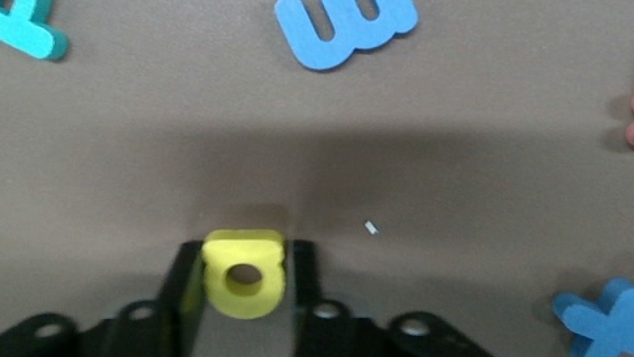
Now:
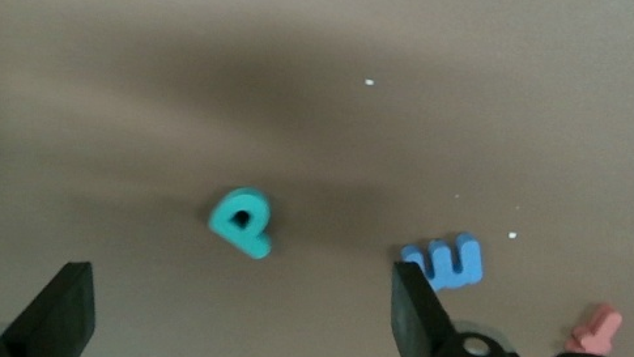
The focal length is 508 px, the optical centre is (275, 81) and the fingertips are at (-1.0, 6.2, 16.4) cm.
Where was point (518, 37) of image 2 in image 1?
out of view
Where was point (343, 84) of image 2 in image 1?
out of view
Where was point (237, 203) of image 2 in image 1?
out of view
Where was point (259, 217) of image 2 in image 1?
out of view
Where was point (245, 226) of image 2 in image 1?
[11, 5]
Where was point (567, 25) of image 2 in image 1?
out of view
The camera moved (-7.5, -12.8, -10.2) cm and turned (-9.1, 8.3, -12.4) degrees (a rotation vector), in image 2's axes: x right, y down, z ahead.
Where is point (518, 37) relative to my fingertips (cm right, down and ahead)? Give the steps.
In image 1: out of view, so can't triangulate
Depth by eye: about 22.3 cm
Right of the camera = (x - centre x) * depth / focal length = (518 - 275) * 22.3 / 508 = 10.7 cm
Down from the camera = (y - centre y) * depth / focal length = (37 - 81) * 22.3 / 508 = -1.9 cm
Offset = (right, down, depth) - fingertips = (10.7, -1.9, 22.3) - (-1.0, 6.2, 16.4) = (11.7, -8.1, 5.9) cm
Would closing now pinch that exact spot? no
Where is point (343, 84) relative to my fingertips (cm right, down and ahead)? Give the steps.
In image 1: out of view, so can't triangulate
Depth by eye: about 22.4 cm
Right of the camera = (x - centre x) * depth / focal length = (343 - 275) * 22.4 / 508 = 3.0 cm
Down from the camera = (y - centre y) * depth / focal length = (84 - 81) * 22.4 / 508 = 0.1 cm
Offset = (right, down, depth) - fingertips = (3.0, 0.1, 22.4) - (-1.0, 6.2, 16.4) = (4.0, -6.1, 6.0) cm
Would closing now pinch that exact spot? no
